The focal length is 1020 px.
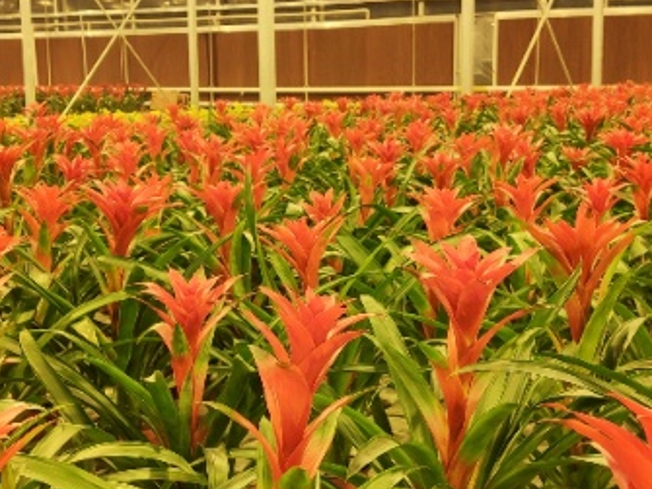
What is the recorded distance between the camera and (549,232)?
7.61 feet

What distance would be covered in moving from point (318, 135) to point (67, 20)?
82.7 feet

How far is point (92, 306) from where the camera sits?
2125 millimetres

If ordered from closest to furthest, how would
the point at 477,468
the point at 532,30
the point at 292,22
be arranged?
the point at 477,468, the point at 532,30, the point at 292,22

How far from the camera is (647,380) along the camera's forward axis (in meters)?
1.84

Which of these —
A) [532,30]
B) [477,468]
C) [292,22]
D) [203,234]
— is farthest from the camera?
[292,22]

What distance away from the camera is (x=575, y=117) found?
22.6 ft

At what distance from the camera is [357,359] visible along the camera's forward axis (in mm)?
2284

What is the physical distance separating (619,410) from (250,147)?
3.17m

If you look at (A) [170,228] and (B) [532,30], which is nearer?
(A) [170,228]

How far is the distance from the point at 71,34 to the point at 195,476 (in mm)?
27789

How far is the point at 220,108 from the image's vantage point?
8.89 meters

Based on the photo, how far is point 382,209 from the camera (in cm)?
335

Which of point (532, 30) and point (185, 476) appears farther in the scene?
point (532, 30)

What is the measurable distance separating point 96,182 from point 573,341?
74.6 inches

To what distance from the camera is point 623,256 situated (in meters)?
2.61

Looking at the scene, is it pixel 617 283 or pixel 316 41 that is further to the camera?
pixel 316 41

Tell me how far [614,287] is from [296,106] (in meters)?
6.59

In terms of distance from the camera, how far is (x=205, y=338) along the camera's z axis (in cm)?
181

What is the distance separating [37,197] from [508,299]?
53.7 inches

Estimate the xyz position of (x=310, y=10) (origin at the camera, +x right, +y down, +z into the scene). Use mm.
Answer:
(-388, -5823, 25696)

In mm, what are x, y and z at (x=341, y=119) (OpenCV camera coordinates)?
(108, -859, 7091)

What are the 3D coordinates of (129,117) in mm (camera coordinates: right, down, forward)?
(-1598, -1027, 8348)
